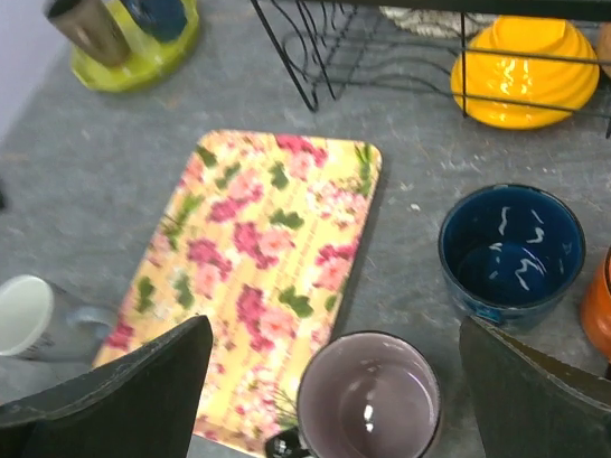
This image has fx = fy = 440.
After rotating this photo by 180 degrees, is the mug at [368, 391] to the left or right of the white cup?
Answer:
Left
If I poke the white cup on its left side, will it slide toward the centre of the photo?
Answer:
Yes
